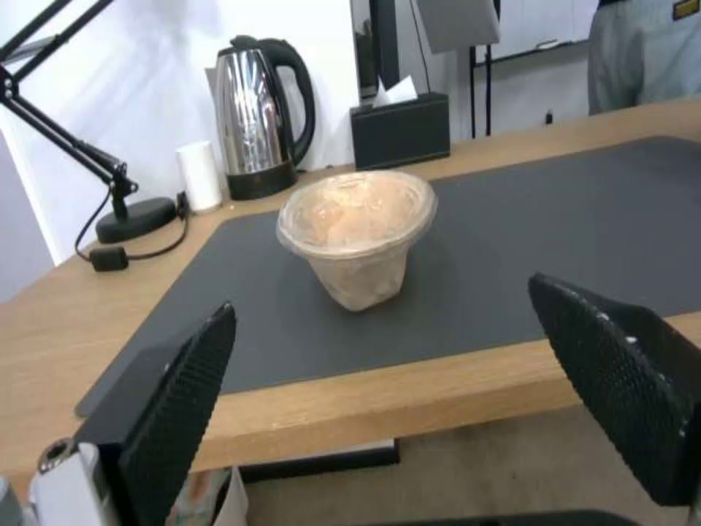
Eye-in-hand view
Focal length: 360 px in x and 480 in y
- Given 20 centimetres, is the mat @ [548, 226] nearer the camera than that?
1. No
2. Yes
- 1. No
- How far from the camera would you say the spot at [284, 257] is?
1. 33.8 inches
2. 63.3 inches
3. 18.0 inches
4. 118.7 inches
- 3. 18.0 inches
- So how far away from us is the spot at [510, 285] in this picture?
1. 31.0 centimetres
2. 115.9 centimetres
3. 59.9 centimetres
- 1. 31.0 centimetres
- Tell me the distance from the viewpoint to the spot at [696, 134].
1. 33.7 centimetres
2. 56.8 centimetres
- 2. 56.8 centimetres
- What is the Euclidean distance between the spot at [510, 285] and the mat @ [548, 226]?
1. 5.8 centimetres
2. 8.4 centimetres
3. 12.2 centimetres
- 3. 12.2 centimetres
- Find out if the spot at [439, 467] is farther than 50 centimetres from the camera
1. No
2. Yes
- 2. Yes
